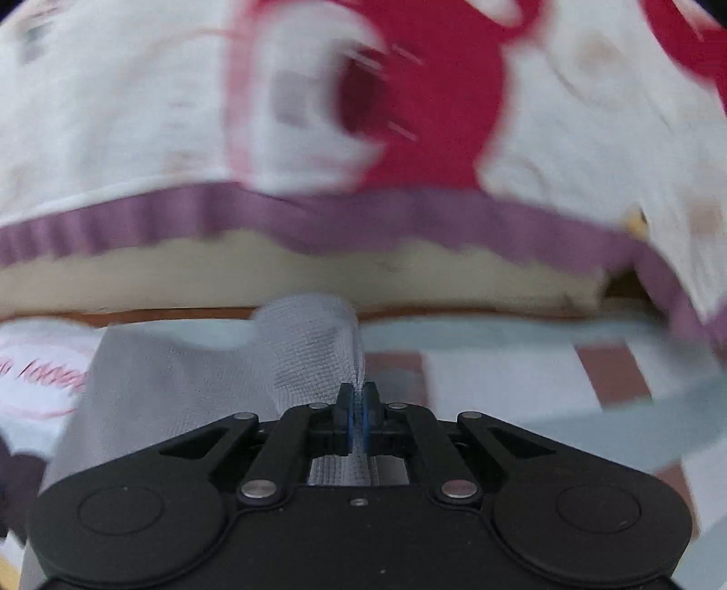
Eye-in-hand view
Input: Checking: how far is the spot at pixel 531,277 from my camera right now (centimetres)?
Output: Maybe 25.6 centimetres.
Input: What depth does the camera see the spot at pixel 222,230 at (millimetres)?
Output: The camera is 219 millimetres from the spot at pixel 222,230.
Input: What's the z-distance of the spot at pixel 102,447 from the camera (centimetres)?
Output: Somewhere near 15.5 centimetres.
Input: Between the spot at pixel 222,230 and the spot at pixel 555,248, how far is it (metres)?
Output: 0.253 metres or so.
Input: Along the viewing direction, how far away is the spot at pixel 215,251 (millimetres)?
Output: Looks like 232 millimetres.
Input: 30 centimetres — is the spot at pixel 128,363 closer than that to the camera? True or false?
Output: True
